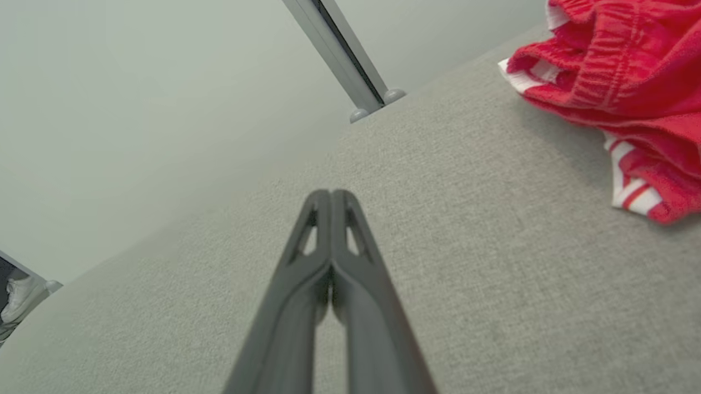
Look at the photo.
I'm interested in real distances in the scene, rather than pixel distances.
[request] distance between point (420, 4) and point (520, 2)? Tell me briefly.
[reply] Estimated: 14.8 cm.
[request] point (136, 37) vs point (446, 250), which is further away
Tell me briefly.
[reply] Point (136, 37) is farther.
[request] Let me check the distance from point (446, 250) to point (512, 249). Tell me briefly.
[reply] Somewhere around 3.5 cm.
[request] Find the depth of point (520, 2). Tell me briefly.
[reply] Looks like 60.7 cm.
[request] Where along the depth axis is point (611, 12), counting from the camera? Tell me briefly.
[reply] 16.2 cm from the camera.
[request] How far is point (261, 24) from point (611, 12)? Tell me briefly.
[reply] It comes to 56.5 cm.
